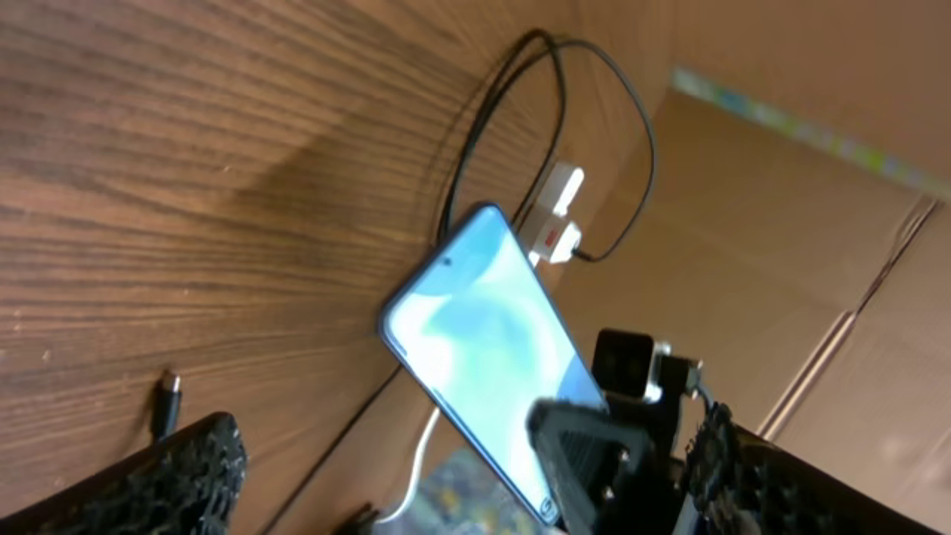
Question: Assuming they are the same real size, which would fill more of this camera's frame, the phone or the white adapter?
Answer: the phone

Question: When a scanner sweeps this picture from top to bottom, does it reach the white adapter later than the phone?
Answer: no

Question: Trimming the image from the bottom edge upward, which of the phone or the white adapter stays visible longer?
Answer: the white adapter

